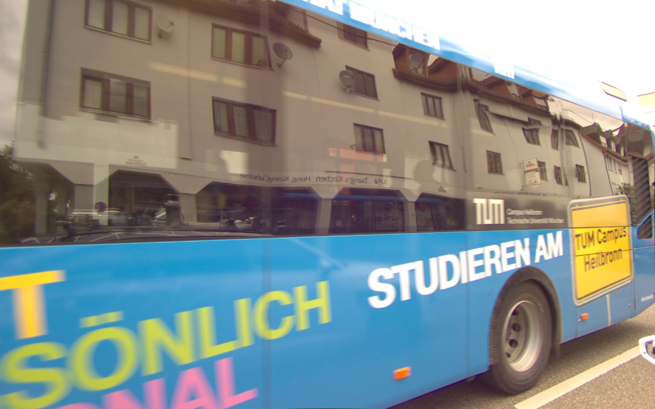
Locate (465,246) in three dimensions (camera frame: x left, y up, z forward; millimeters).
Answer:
(-1024, -291, 2540)

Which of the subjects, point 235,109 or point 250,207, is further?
point 250,207

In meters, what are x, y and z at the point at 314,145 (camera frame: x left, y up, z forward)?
(0.21, 0.82, 4.64)

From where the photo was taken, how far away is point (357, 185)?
80.5 inches

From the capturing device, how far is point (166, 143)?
4.82 ft

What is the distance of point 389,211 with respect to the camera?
4856 mm

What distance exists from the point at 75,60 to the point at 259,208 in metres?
2.19

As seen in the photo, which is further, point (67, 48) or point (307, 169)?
point (307, 169)

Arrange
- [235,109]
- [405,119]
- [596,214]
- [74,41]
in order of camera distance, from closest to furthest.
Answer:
[74,41]
[235,109]
[596,214]
[405,119]

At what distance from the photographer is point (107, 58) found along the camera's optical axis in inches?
53.4

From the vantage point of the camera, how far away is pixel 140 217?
1504mm

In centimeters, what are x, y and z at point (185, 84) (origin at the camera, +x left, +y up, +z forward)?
(96, 78, 223)

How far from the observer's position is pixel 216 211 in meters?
1.67

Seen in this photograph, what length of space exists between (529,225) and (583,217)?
3.62 ft

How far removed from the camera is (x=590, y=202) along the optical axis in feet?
11.8

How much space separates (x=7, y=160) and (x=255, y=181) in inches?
115

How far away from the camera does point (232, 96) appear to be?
2552 millimetres

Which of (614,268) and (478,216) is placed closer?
(478,216)

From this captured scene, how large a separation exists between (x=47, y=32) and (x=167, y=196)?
1092mm

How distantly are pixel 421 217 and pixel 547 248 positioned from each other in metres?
1.21

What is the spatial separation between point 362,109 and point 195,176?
42.2 inches

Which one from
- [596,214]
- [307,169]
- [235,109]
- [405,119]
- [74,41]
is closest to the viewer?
[74,41]

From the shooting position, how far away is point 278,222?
2.69m
